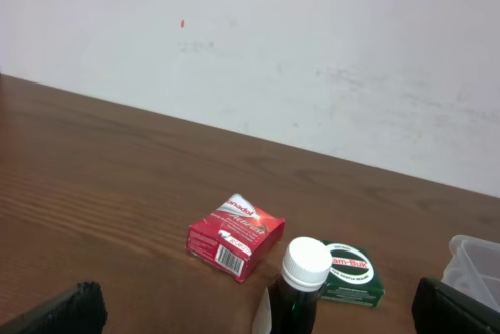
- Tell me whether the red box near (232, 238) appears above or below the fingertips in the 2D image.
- Above
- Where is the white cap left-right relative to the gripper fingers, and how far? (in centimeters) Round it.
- Right by 4 cm
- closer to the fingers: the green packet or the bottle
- The bottle
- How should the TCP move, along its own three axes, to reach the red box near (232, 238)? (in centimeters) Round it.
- Left by 2 cm / down by 12 cm / forward by 19 cm
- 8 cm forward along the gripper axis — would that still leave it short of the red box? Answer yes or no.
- Yes
